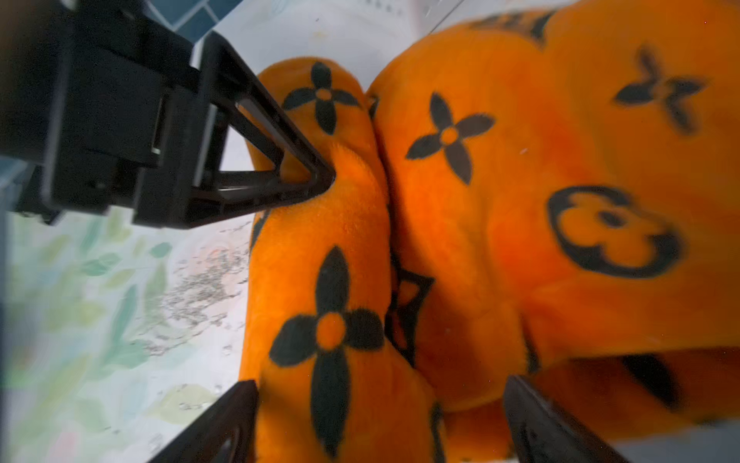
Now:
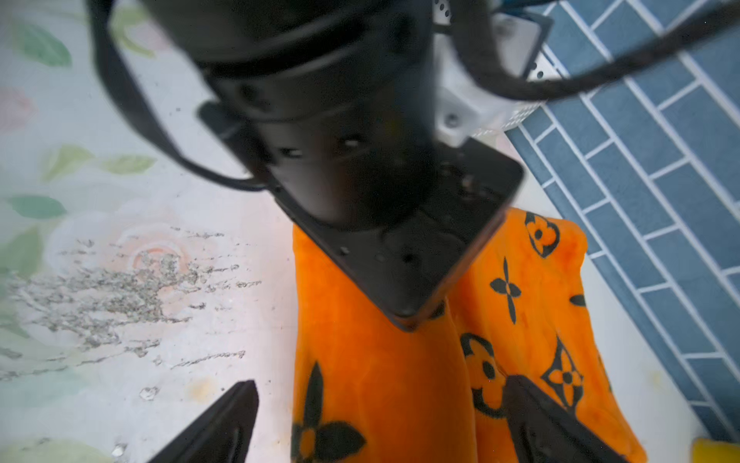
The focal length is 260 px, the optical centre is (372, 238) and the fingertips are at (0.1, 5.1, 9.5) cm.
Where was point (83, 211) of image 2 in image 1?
[178, 243]
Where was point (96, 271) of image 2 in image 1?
[189, 277]
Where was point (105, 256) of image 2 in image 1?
[192, 266]
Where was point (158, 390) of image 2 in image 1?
[231, 347]
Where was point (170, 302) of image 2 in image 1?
[228, 284]
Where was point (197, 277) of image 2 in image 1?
[240, 260]
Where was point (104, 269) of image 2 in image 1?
[192, 274]
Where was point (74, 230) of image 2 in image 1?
[176, 256]
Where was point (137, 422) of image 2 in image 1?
[224, 370]
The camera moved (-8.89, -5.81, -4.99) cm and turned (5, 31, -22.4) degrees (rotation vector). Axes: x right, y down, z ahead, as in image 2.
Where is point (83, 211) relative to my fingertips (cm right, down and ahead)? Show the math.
Match in image 1: (178, 243)
Lens distortion: small
With the camera's turn undone = (178, 243) rotated by (-5, -31, 22.4) degrees = (-217, 84)
Disparity in x = -217 - 83 = -300 px
Pixels from centre = -217 - 372 = -589 px
Depth = (focal length × move right - pixels from centre × move ahead) / disparity = (260 × (-8.89) - (-589) × (-4.99)) / (-300) = (-2311.4 - 2939.11) / (-300) = -5250.51 / (-300) = 17.5 cm
Right of the camera ≈ -19.6 cm
Down from the camera ≈ -1.7 cm
From the fingertips = (right, down, depth) - fingertips = (-19.6, -1.7, 17.5) - (0.1, 5.1, 9.5) = (-19.7, -6.8, 8.0) cm
Between the fingers? no
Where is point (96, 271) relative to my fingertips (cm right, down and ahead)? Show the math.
Match in image 1: (189, 277)
Lens distortion: small
With the camera's turn undone = (189, 277) rotated by (-5, -31, 22.4) degrees = (-227, 156)
Disparity in x = -227 - 96 = -323 px
Pixels from centre = -227 - 372 = -599 px
Depth = (focal length × move right - pixels from centre × move ahead) / disparity = (260 × (-8.89) - (-599) × (-4.99)) / (-323) = (-2311.4 - 2989.01) / (-323) = -5300.41 / (-323) = 16.4 cm
Right of the camera ≈ -17.5 cm
Down from the camera ≈ 1.9 cm
From the fingertips = (right, down, depth) - fingertips = (-17.5, 1.9, 16.4) - (0.1, 5.1, 9.5) = (-17.6, -3.2, 6.9) cm
Between the fingers? no
